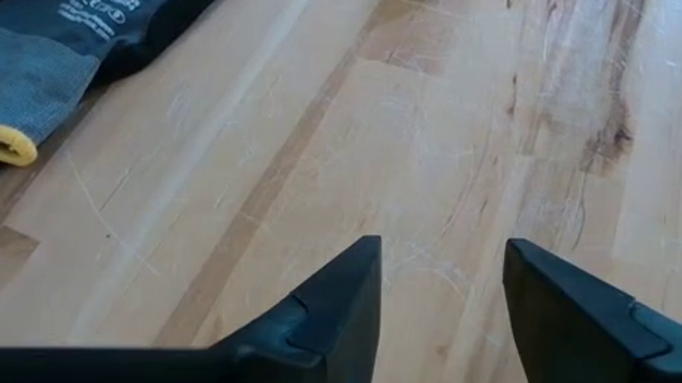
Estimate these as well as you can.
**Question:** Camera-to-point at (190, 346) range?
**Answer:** 18.5 cm

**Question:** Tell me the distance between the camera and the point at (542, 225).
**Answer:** 18.1 cm

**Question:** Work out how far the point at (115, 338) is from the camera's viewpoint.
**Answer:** 19.2 cm

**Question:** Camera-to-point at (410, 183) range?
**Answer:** 20.1 cm

